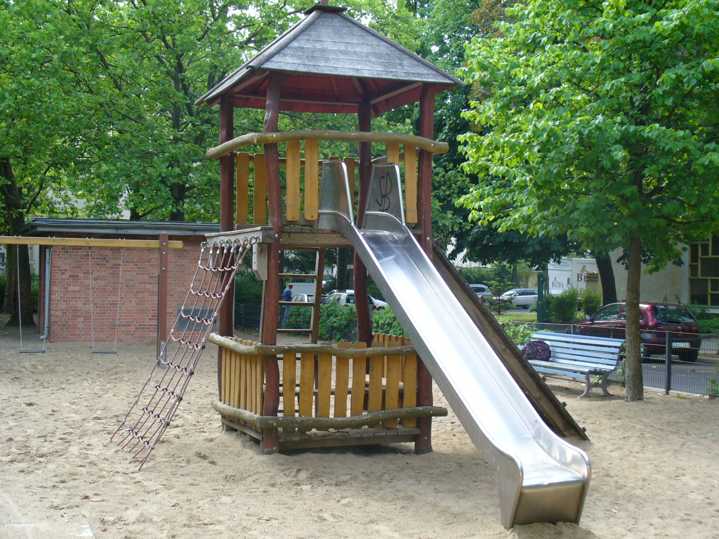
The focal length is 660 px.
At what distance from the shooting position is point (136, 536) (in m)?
4.22

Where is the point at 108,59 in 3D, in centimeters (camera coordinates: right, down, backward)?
(-730, -614, -1916)

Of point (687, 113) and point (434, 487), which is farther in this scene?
point (687, 113)

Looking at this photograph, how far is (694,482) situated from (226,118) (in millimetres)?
6147

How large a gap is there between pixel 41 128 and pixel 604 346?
1375 cm

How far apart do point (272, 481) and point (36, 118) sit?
13.6 m

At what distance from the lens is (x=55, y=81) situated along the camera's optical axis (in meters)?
16.0

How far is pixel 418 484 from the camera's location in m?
5.62

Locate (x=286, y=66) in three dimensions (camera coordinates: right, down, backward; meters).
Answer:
(-0.69, -1.91, -6.18)

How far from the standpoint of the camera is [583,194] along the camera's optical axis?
9734 millimetres

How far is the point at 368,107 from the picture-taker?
8484 millimetres

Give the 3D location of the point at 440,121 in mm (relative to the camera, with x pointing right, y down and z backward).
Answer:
(2720, -4993, -22156)

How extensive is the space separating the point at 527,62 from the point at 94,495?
315 inches

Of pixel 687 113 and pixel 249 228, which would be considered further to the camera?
pixel 687 113

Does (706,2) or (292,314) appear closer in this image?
(706,2)

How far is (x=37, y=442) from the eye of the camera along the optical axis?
6672 millimetres

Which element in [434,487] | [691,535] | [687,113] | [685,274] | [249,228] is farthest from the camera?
[685,274]

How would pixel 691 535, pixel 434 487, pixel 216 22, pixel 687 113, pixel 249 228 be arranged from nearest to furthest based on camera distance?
1. pixel 691 535
2. pixel 434 487
3. pixel 249 228
4. pixel 687 113
5. pixel 216 22

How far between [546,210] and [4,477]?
25.2ft

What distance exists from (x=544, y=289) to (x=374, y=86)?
50.6 feet

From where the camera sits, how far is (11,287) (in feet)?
68.5

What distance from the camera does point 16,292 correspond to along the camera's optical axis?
2222 cm

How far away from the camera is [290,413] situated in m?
6.34
